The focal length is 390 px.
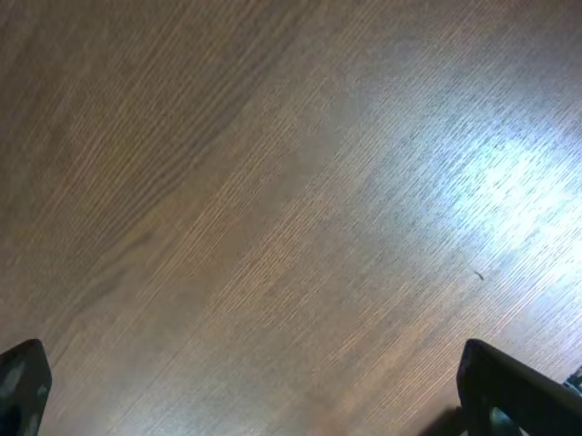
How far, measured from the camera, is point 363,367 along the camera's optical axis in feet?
1.134

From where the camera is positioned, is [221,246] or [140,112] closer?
[140,112]

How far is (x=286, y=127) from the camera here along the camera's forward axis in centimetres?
27.2

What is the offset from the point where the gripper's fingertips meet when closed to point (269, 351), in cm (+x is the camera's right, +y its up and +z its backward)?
(-1.0, -7.7, -23.4)

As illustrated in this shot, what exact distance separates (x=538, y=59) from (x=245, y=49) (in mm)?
200

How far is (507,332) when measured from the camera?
1.160ft

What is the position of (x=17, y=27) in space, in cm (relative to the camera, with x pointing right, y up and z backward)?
(-17.0, 11.9, -22.9)

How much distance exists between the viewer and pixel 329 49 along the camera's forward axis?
26.0cm

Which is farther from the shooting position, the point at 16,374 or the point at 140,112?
the point at 140,112

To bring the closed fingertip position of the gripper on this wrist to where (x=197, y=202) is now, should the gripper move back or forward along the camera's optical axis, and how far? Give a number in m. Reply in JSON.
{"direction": "forward", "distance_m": 0.185}

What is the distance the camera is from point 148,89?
25.1cm

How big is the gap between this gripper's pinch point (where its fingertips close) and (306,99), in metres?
0.209

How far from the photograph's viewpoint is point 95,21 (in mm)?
234

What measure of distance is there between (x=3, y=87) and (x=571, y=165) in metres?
0.404

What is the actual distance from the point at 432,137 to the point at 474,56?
5.9cm

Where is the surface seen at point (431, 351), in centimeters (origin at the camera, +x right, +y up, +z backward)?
(12.0, -11.6, -34.9)

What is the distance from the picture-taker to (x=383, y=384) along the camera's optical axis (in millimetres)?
355

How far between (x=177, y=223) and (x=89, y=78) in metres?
0.113

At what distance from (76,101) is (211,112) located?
8.9 cm

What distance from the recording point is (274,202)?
288mm

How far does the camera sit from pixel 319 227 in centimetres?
29.8

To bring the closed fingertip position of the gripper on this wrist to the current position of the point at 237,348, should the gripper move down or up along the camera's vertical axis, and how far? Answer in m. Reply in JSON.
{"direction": "down", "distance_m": 0.073}

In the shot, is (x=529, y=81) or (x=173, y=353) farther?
(x=173, y=353)

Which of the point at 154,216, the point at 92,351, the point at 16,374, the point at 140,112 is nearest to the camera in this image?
the point at 16,374

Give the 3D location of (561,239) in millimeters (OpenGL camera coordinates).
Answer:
(215, -17, -330)

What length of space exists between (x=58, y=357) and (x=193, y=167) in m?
0.195

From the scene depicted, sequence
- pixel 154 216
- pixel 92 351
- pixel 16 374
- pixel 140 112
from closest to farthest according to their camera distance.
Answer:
pixel 16 374, pixel 140 112, pixel 154 216, pixel 92 351
